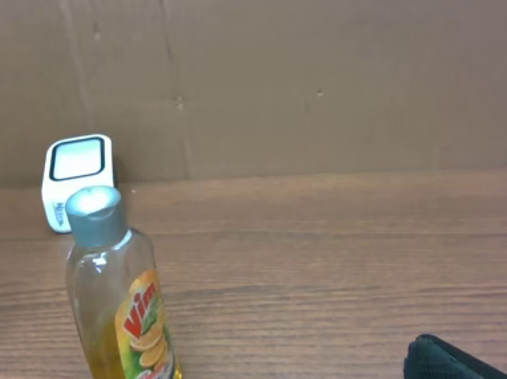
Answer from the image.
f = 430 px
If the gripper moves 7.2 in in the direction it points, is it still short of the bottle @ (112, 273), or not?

No

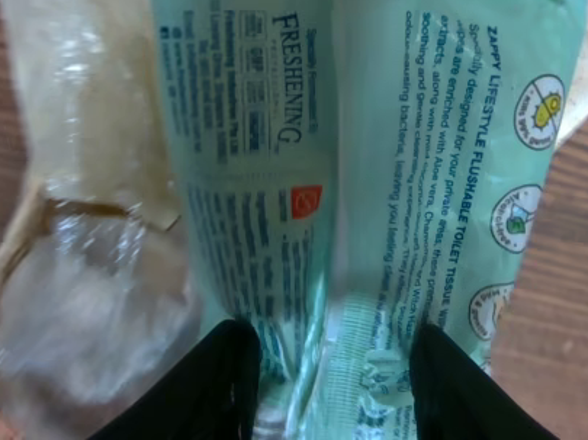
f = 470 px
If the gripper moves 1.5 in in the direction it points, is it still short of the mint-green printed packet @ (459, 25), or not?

No

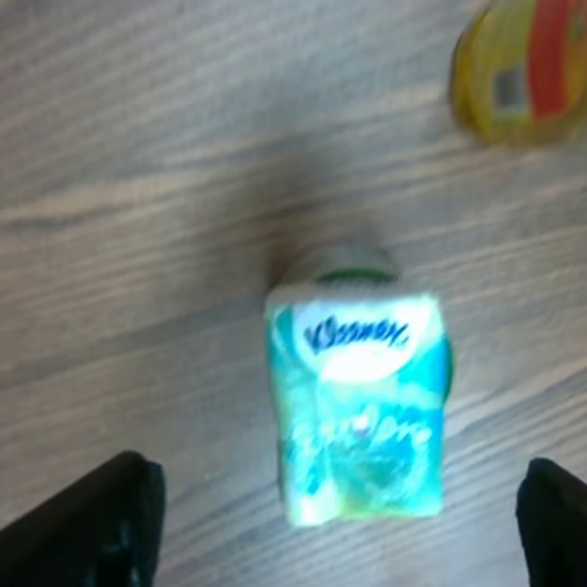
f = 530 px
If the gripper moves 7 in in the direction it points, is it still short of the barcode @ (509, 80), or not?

No

